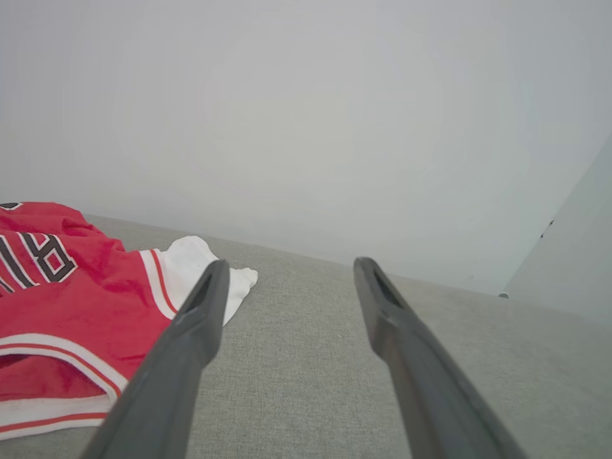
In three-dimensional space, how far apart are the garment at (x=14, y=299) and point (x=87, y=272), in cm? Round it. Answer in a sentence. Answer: The distance separating the garment at (x=14, y=299) and point (x=87, y=272) is roughly 6 centimeters.
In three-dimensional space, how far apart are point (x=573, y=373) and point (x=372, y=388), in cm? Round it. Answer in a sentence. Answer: The distance separating point (x=573, y=373) and point (x=372, y=388) is roughly 25 centimeters.
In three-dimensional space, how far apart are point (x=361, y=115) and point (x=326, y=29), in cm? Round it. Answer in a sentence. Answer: The distance separating point (x=361, y=115) and point (x=326, y=29) is roughly 14 centimeters.
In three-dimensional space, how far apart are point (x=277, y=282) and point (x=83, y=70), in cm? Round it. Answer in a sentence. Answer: The distance separating point (x=277, y=282) and point (x=83, y=70) is roughly 43 centimeters.
